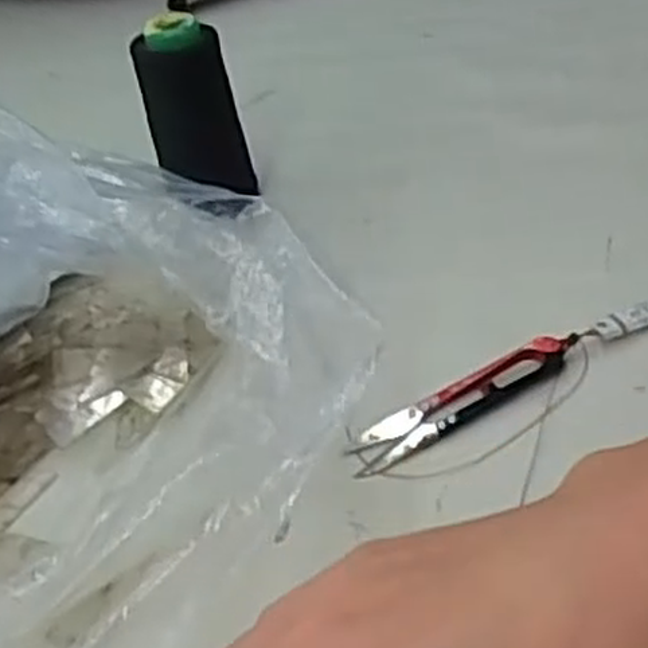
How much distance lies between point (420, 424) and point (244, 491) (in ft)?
0.262

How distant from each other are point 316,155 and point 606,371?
26.3cm

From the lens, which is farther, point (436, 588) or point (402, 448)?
point (402, 448)

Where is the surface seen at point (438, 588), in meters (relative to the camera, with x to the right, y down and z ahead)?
(0.030, 0.069, 0.265)

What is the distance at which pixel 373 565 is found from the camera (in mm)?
282

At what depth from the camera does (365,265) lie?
535 millimetres

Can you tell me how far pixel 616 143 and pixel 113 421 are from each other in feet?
1.097

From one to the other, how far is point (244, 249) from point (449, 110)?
0.262 m

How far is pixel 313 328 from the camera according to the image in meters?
0.413

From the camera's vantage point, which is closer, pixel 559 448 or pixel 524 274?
pixel 559 448

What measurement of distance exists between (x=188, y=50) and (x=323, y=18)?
0.299 m

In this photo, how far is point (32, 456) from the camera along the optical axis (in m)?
0.459

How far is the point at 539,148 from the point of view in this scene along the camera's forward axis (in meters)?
0.599

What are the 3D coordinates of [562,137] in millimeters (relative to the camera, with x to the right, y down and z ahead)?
(146, -114, 601)

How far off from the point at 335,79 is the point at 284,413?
35.6 cm

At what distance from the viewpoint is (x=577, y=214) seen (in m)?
0.534

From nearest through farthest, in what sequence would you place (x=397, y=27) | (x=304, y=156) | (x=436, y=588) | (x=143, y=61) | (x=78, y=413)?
(x=436, y=588)
(x=78, y=413)
(x=143, y=61)
(x=304, y=156)
(x=397, y=27)

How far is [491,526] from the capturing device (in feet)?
0.927

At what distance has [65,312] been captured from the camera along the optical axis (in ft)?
1.736

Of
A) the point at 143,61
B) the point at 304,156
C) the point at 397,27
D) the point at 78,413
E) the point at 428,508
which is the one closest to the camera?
the point at 428,508

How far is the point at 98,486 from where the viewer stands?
0.442m

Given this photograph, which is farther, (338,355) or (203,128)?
(203,128)

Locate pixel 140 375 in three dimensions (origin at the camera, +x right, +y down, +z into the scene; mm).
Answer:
(-85, 24, 478)
